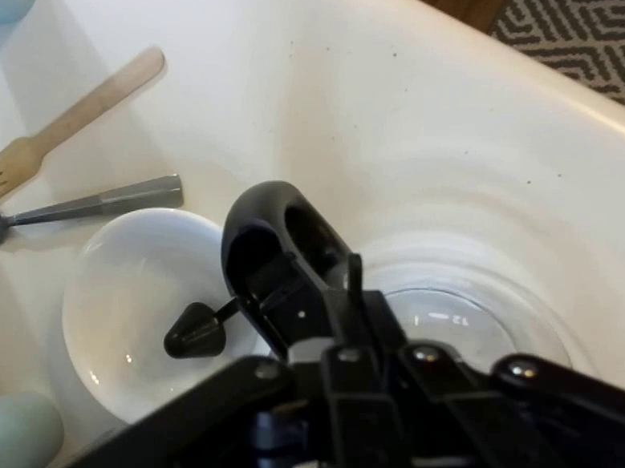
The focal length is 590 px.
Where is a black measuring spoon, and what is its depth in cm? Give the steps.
Location: (196, 335)
Endpoints: (199, 302), (203, 357)
Apparent size = √((203 - 199)² + (357 - 302)²) = 55 px
Real size ≈ 3.3 cm
Depth = focal length × real size / apparent size = 590 × 3.3 / 55 = 35.4 cm
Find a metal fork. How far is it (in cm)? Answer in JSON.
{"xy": [92, 207], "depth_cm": 37.7}
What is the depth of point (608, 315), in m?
0.299
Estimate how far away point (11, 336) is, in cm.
41.8
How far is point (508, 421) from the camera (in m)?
0.097
